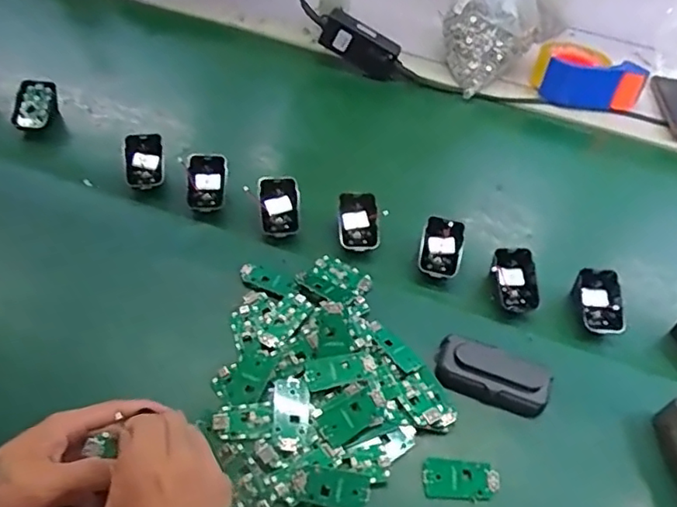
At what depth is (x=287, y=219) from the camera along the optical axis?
2.205 ft

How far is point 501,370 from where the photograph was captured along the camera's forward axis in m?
0.560

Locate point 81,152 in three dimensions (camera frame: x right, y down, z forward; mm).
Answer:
(-329, -129, 757)

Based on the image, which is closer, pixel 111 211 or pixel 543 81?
pixel 111 211

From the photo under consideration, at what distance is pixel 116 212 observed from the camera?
2.268ft

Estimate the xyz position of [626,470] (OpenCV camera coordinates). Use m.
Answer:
(0.260, 0.196, 0.534)

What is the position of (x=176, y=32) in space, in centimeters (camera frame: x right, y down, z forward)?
(-25.2, -34.3, 92.1)

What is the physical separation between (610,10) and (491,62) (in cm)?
39.8

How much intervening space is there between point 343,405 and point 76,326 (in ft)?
1.261

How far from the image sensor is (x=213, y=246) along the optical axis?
66.1 cm

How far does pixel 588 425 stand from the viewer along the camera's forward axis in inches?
21.54

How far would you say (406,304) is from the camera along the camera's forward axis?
24.54 inches

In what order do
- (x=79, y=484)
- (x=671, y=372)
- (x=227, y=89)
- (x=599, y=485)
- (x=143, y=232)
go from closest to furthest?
(x=79, y=484), (x=599, y=485), (x=671, y=372), (x=143, y=232), (x=227, y=89)

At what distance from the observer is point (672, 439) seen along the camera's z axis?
0.532m

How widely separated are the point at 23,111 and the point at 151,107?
0.855ft

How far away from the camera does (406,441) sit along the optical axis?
53.0 centimetres

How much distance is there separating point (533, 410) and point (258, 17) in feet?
2.341

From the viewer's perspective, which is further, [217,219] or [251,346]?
[217,219]

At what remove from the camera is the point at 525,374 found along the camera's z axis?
21.99 inches

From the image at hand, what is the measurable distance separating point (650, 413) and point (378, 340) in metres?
0.267

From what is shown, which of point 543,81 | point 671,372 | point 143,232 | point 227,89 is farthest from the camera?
point 227,89

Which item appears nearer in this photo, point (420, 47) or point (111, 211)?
point (111, 211)

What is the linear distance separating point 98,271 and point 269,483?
0.362 meters
